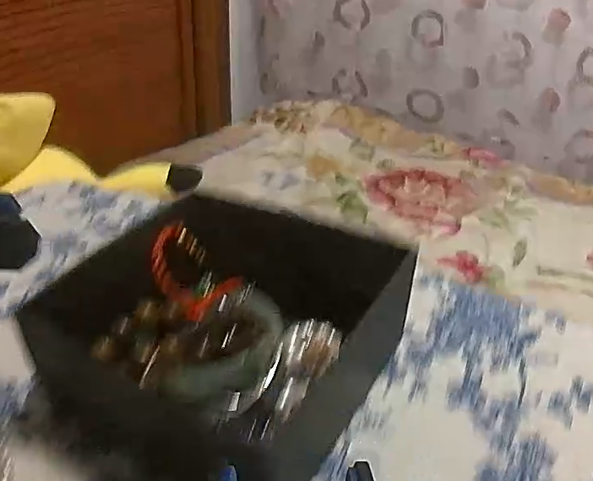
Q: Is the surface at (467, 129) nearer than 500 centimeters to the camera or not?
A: Yes
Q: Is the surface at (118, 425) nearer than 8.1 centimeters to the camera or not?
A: No
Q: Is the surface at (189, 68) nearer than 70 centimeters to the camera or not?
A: No
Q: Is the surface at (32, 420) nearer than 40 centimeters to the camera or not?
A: Yes
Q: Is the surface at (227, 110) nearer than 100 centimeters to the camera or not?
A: No
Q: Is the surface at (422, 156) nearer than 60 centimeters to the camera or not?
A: No
